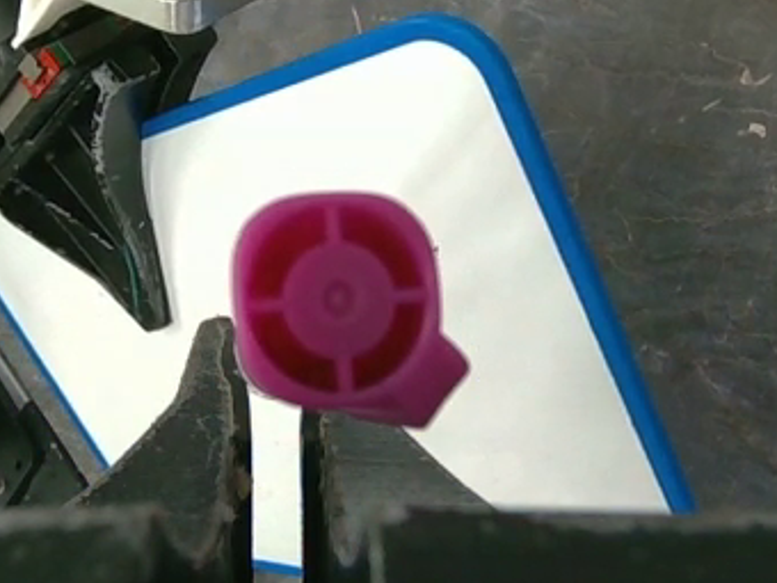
<question>Let me know whether the magenta end cap exceeds 2 inches in width. True or false?</question>
<answer>False</answer>
<question>Any idea how far the magenta end cap at 334,277 is from the blue strip at 430,26? Answer in a sentence.</question>
<answer>The estimated distance from the blue strip at 430,26 to the magenta end cap at 334,277 is 6.0 inches.</answer>
<question>Report the depth value at the magenta end cap. Answer in a sentence.</question>
<answer>The magenta end cap appears at a camera distance of 3.1 inches.</answer>
